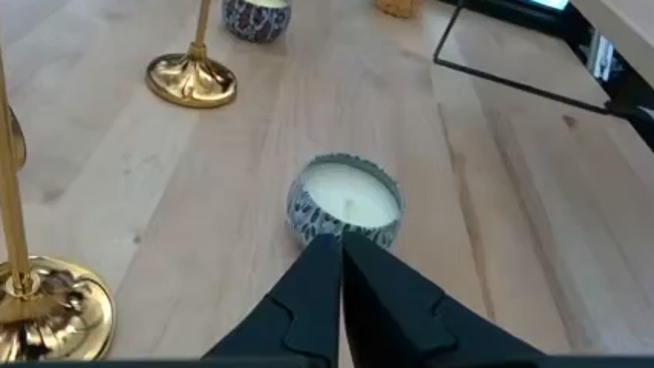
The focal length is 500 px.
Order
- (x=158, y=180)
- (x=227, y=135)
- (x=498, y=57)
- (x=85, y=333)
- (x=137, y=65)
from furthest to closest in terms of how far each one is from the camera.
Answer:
(x=498, y=57) → (x=137, y=65) → (x=227, y=135) → (x=158, y=180) → (x=85, y=333)

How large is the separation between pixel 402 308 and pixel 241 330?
0.075ft

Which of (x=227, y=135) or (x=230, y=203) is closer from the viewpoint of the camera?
(x=230, y=203)

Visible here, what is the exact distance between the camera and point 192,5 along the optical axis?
0.45 m

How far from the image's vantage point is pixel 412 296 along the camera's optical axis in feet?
0.25

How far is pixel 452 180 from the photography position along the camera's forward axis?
0.37 metres

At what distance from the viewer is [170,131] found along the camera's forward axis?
309 millimetres

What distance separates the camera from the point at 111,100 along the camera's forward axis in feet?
1.03

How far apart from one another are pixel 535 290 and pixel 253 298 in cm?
17.2

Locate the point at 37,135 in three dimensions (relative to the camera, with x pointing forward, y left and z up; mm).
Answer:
(272, 167, 28)

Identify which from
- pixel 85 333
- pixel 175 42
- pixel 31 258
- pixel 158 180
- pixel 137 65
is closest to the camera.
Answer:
pixel 85 333

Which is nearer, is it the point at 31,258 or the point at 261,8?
the point at 31,258

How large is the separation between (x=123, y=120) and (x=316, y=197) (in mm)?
138

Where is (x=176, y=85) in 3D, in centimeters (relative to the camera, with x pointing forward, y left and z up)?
(33.5, 10.5, 6.9)

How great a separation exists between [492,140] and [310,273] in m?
0.38

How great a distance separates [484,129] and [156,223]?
0.976ft

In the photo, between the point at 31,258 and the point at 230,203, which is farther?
the point at 230,203

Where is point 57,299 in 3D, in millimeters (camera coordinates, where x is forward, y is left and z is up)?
(195, 110, -47)

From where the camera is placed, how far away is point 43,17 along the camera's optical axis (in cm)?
36.1

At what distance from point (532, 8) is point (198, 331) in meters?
0.69

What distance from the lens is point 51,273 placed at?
0.20 metres

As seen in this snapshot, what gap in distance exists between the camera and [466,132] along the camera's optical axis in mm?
425

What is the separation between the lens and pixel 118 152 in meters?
0.28
